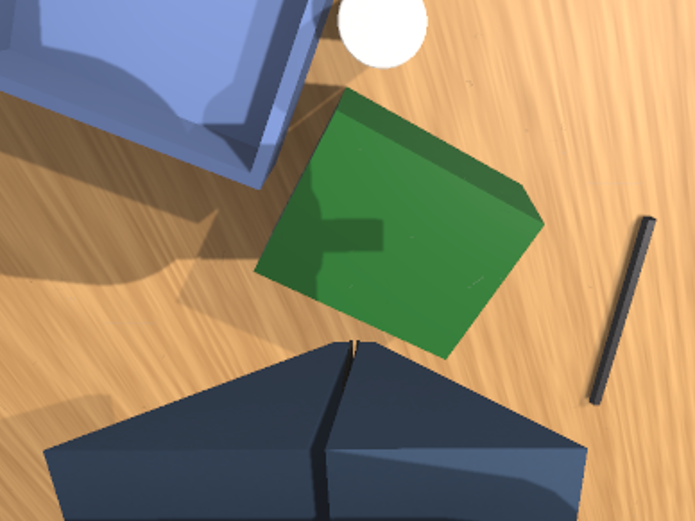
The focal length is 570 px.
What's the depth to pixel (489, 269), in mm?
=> 166 mm
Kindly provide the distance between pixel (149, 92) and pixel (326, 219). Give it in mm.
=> 70 mm
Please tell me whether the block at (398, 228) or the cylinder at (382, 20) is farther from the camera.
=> The block
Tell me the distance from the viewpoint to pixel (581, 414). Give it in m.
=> 0.230 m
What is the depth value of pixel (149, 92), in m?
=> 0.180 m
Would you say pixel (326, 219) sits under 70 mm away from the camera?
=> No
